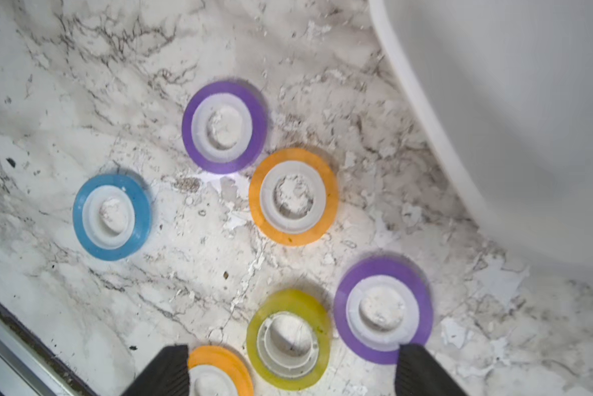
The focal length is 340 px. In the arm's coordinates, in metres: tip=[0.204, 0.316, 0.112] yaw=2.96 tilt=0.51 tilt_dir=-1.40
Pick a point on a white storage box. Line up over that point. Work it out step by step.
White storage box: pixel (387, 32)
Where the gripper would land: (318, 267)
Offset right in the image ~ 0.032 m
Offset up in the image ~ 0.102 m
Image right, in the arm's axes = (cos(yaw), sin(yaw)) = (cos(2.96), sin(2.96)) = (-0.984, 0.181)
Image up, in the arm's axes = (-sin(yaw), cos(yaw)) = (-0.181, -0.984)
Move = offset right * image right + offset up * image up = 0.032 * (-0.984, 0.181) + 0.102 * (-0.181, -0.984) = (-0.050, -0.095) m
Target = tip + move = (0.204, 0.316) + (-0.050, -0.095) = (0.154, 0.221) m
Length of the move = sqrt((-0.050)**2 + (-0.095)**2) = 0.107 m
Lined up before moving (within 0.02 m)? 0.107 >= 0.02, so no
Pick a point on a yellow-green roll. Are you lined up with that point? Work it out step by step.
Yellow-green roll: pixel (288, 340)
Where the gripper would land: (318, 267)
Offset right in the image ~ -0.019 m
Offset up in the image ~ -0.043 m
Image right, in the arm's axes = (cos(yaw), sin(yaw)) = (cos(2.96), sin(2.96)) = (-0.984, 0.181)
Image up, in the arm's axes = (-sin(yaw), cos(yaw)) = (-0.181, -0.984)
Move = offset right * image right + offset up * image up = -0.019 * (-0.984, 0.181) + (-0.043) * (-0.181, -0.984) = (0.026, 0.039) m
Target = tip + move = (0.204, 0.316) + (0.026, 0.039) = (0.230, 0.355) m
Length of the move = sqrt(0.026**2 + 0.039**2) = 0.047 m
Lined up (within 0.02 m)? 0.047 >= 0.02, so no
